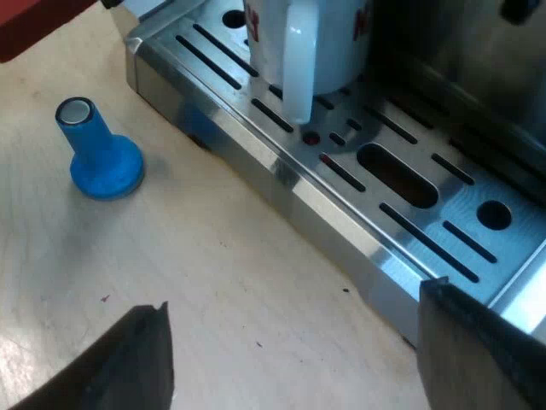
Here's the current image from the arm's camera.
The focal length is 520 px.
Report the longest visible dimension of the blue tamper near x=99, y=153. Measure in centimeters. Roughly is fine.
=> about 7 cm
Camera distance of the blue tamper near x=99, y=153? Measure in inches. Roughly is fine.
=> about 14 in
